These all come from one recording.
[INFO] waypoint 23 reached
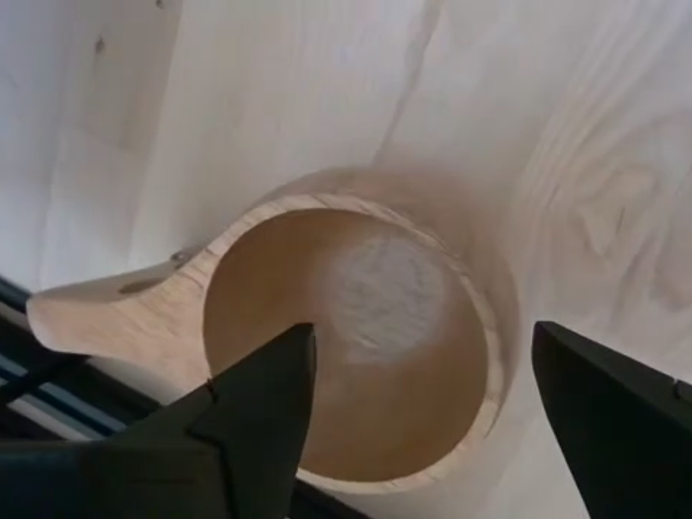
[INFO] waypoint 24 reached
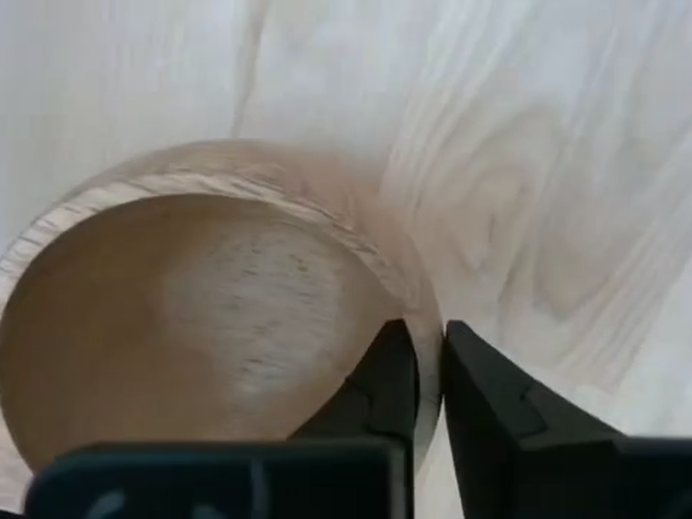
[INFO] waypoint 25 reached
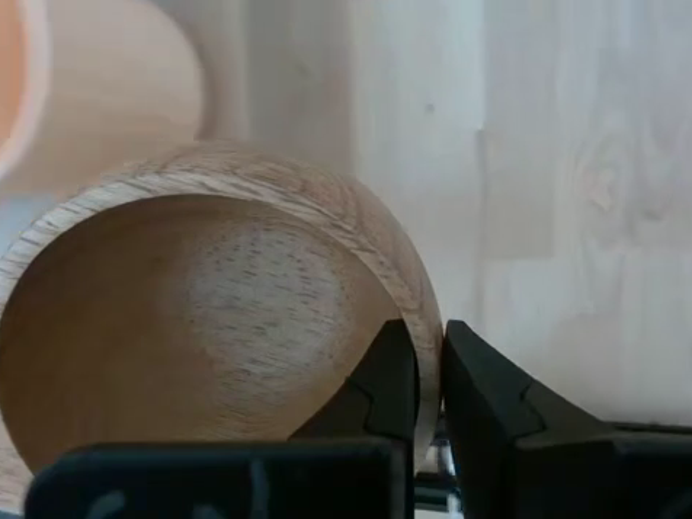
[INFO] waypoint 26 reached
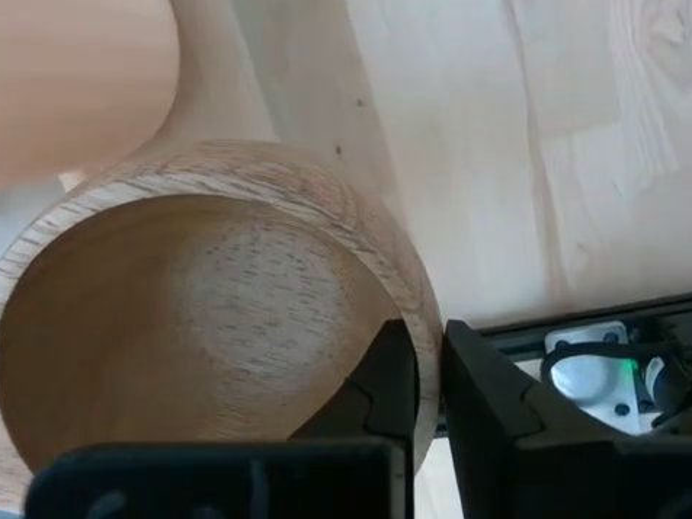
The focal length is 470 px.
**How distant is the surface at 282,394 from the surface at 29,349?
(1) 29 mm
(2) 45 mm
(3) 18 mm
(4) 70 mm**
4

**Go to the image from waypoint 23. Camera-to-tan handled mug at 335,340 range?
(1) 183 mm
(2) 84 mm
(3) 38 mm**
1

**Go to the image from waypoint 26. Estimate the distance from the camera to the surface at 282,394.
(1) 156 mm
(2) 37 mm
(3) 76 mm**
1

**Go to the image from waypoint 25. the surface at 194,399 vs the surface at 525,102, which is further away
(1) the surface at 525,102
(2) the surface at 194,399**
1

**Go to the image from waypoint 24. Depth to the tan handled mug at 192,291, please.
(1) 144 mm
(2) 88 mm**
1

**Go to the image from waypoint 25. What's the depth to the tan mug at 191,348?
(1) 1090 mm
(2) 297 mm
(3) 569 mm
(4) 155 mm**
4

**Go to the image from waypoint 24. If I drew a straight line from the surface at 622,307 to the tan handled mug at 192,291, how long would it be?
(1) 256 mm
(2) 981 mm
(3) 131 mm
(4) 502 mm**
3

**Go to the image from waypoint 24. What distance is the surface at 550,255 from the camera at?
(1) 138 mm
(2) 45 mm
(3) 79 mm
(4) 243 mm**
1

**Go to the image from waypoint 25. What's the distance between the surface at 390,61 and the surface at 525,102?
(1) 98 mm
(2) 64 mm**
1

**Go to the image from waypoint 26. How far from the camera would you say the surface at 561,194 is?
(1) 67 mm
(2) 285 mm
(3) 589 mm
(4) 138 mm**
2

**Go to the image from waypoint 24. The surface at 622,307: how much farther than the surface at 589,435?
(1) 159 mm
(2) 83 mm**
2

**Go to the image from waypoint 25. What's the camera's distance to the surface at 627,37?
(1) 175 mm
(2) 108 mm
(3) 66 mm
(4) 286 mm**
4

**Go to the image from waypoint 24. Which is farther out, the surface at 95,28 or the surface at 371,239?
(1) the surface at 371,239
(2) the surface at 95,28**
2

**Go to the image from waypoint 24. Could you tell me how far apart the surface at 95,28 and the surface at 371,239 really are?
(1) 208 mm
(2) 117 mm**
2

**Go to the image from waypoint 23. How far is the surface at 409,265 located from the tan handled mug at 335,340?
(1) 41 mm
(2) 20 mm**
1

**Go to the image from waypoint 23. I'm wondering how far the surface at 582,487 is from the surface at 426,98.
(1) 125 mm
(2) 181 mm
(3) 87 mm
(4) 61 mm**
1

